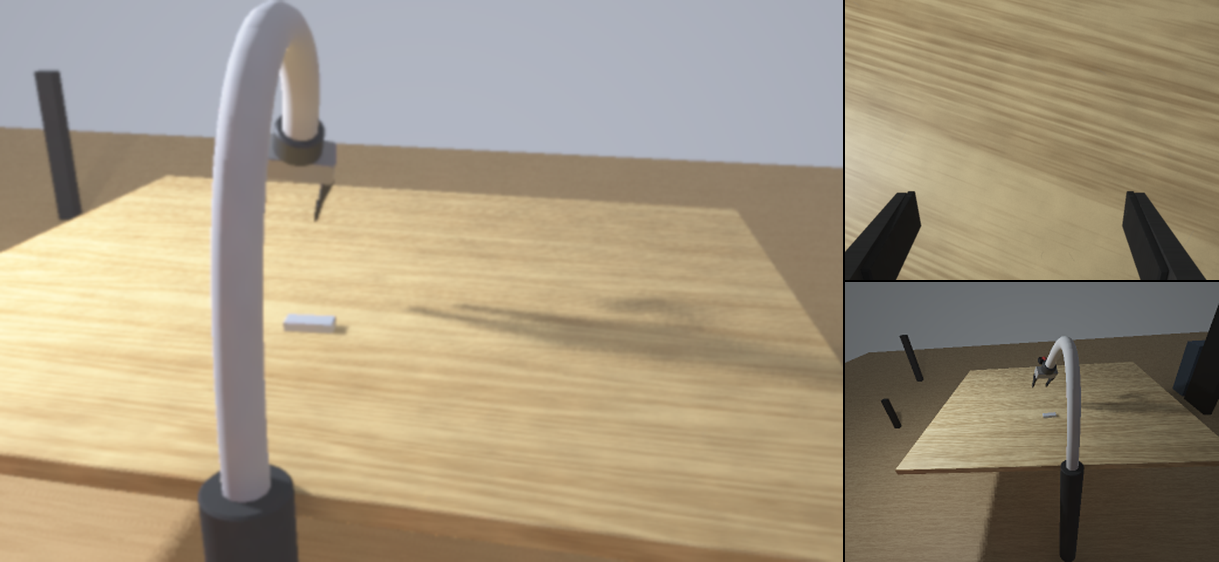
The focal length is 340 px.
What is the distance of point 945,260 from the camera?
10.62 inches

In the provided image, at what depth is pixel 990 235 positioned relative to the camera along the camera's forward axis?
267mm

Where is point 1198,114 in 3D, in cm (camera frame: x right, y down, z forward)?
(12.6, -1.9, 25.7)

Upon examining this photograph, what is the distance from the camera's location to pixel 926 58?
303 mm

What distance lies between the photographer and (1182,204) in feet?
0.815

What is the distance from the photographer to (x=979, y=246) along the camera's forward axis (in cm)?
26.7

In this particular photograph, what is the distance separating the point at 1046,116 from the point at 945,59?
0.104 meters

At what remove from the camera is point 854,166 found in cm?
29.6

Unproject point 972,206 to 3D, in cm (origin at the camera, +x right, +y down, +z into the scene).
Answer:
(-4.7, 5.3, 27.3)

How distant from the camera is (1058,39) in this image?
0.286 meters

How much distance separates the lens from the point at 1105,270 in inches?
9.81

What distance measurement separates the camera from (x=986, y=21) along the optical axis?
0.300m

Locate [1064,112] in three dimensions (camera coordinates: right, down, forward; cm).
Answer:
(2.6, -2.2, 27.4)
